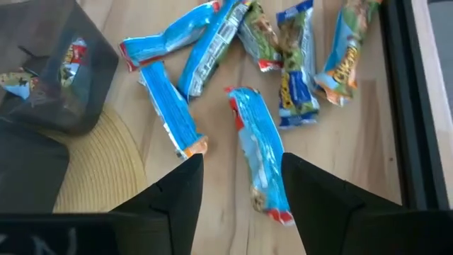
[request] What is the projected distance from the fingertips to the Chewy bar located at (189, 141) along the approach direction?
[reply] ~3.9 inches
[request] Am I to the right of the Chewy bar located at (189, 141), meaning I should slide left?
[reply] Yes
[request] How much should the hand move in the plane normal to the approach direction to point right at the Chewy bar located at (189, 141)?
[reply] 1.7 inches to the left / 1.3 inches down
